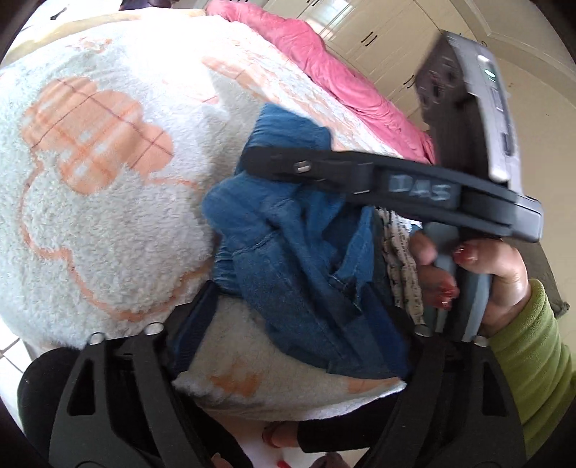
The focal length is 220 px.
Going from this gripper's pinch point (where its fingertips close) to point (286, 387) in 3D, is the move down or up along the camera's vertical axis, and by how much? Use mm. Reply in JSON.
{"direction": "down", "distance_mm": 65}

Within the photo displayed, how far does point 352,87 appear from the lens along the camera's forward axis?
0.72 meters

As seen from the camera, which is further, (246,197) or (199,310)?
(246,197)

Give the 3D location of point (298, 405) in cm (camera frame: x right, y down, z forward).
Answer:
(0.8, 12.0, 11.5)

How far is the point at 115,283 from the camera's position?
0.08 meters

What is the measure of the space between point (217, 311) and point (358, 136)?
0.55 meters

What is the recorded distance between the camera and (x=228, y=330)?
10.6 centimetres

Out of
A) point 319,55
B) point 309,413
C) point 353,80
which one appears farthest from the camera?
point 353,80

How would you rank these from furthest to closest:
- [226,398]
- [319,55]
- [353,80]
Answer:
1. [353,80]
2. [319,55]
3. [226,398]

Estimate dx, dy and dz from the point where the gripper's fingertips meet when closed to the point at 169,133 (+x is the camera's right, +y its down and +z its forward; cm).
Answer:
(-8.5, -10.4, 0.2)

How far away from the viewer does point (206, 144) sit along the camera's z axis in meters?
0.15

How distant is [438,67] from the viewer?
8.6cm

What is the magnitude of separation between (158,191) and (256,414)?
14.4 cm

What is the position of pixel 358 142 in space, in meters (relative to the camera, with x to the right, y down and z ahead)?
(0.169, -0.209, 0.484)

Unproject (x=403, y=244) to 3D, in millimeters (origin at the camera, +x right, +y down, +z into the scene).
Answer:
(134, 18, 231)

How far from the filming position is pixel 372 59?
6.375 ft

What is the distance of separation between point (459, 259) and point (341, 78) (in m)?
0.85

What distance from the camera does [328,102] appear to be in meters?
0.57

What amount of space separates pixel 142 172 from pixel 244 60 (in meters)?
0.38

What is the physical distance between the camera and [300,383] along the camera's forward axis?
4.71 inches

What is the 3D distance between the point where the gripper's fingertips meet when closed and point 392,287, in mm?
123

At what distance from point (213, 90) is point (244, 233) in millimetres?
200

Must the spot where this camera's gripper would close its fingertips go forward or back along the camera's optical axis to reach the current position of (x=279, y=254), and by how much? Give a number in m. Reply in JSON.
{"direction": "back", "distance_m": 0.030}

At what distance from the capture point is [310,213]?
0.11 metres

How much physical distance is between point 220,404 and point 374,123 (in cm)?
97.9

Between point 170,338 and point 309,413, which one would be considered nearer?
point 170,338

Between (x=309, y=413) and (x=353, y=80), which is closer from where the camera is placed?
(x=309, y=413)
